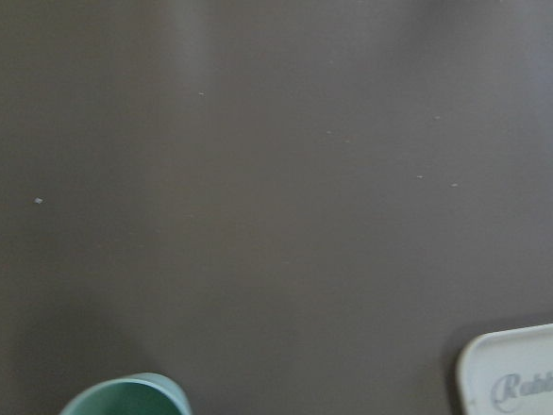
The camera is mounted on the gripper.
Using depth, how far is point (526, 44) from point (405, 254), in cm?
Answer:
about 21.8 cm
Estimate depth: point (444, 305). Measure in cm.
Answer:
about 33.1 cm
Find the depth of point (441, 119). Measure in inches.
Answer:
about 14.2 in
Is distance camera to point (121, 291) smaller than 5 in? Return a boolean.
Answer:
false
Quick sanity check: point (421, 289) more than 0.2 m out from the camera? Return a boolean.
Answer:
true
